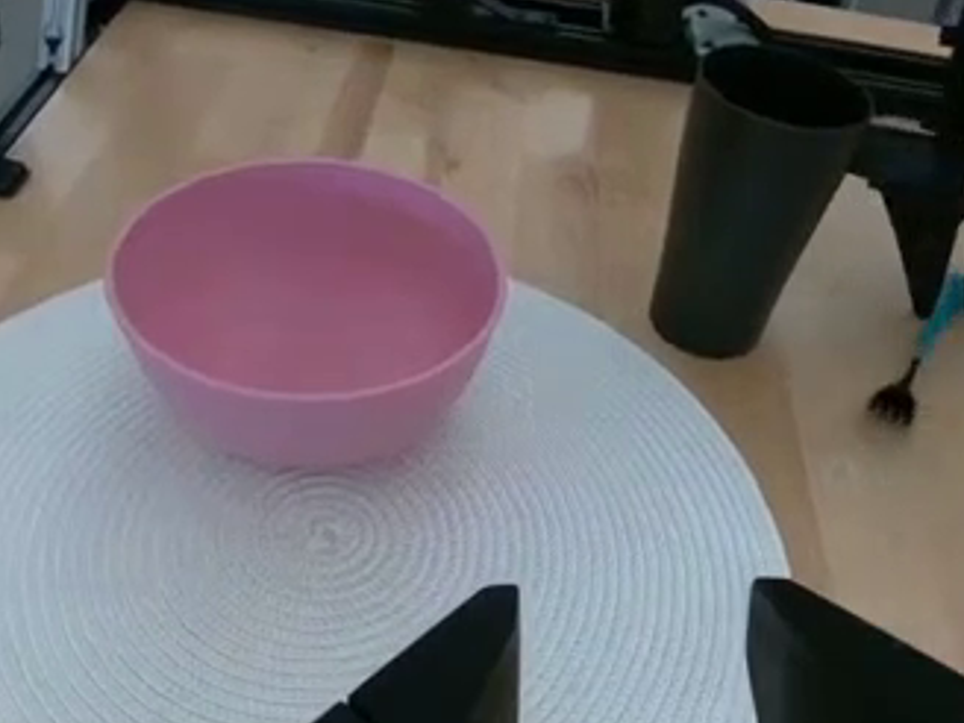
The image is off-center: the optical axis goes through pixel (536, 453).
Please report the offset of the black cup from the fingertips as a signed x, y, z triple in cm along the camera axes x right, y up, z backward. (10.4, 18.1, -32.4)
